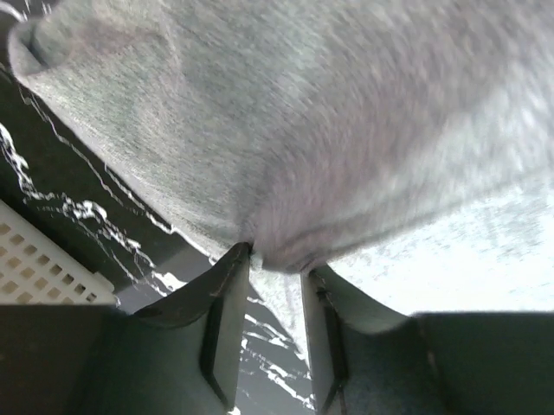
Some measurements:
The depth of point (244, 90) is 12.8 cm.
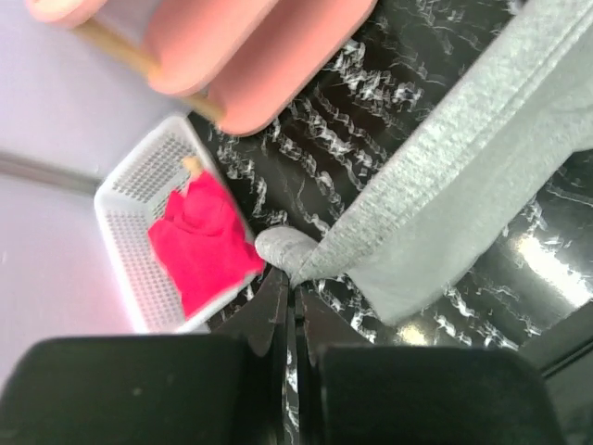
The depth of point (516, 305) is 46.7 cm.
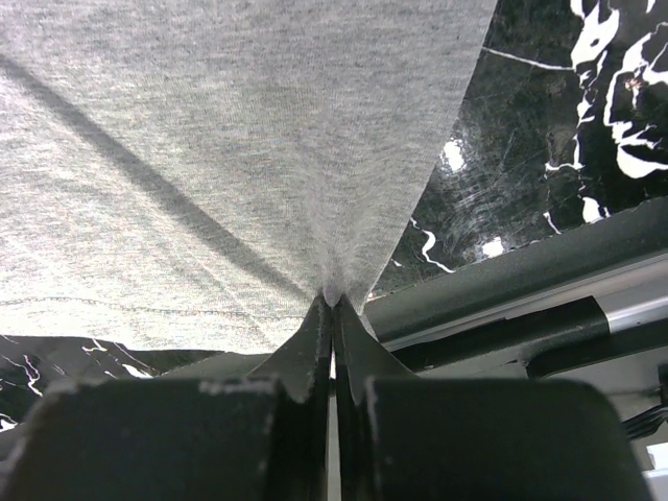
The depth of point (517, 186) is 11.8 cm.
